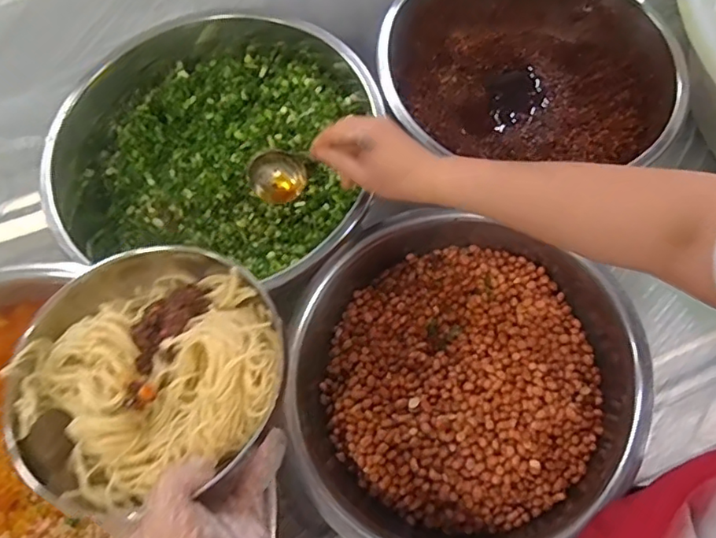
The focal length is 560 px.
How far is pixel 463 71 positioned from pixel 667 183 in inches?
17.44

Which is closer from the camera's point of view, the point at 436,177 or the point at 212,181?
the point at 436,177

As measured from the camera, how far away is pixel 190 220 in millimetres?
697

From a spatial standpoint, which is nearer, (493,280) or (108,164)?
(493,280)

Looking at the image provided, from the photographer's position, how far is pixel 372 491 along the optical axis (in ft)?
1.87

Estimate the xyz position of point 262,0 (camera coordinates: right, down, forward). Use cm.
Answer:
(-11.2, -32.3, 66.9)

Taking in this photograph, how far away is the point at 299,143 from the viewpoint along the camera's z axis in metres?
0.66

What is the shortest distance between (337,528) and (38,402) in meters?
0.26

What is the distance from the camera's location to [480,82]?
2.386ft

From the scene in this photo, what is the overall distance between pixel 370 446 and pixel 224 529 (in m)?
0.25

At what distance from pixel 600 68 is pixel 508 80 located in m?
0.12

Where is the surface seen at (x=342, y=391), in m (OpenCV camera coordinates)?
(-0.013, 0.128, 0.601)

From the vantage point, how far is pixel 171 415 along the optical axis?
1.313 feet

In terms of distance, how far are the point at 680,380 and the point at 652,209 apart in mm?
356

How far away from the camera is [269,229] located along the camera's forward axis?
675 millimetres

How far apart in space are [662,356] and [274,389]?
478 millimetres

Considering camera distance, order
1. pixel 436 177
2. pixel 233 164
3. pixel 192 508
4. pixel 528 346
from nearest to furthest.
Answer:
pixel 192 508 → pixel 436 177 → pixel 528 346 → pixel 233 164

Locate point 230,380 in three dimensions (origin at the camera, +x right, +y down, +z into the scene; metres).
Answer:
(-0.078, 0.069, 0.370)

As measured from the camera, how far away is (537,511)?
53.3cm

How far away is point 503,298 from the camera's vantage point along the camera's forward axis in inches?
24.32

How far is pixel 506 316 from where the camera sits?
60.7 centimetres

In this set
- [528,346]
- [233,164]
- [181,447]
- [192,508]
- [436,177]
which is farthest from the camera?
[233,164]

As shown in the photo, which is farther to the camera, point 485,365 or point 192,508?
point 485,365
